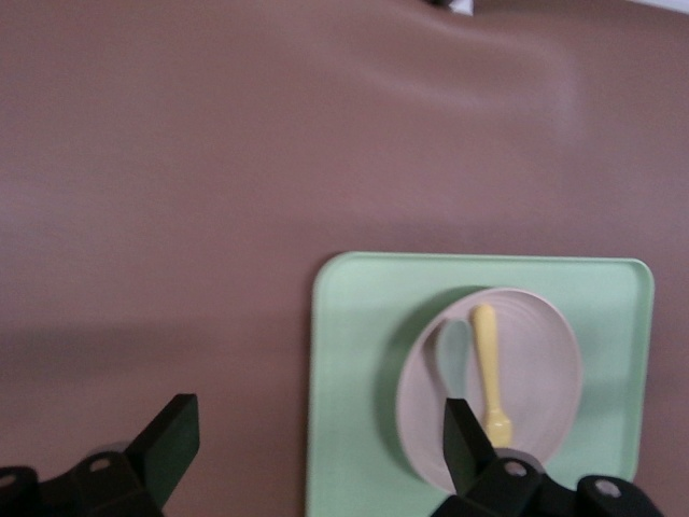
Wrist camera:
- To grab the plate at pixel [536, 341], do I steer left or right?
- Right
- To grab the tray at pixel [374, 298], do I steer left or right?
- Right
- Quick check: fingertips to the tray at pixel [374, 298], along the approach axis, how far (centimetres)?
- 19.5 centimetres
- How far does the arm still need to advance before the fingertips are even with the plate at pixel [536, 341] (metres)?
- 0.234 metres
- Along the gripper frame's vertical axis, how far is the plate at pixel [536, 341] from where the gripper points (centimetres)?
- 3.4 centimetres down
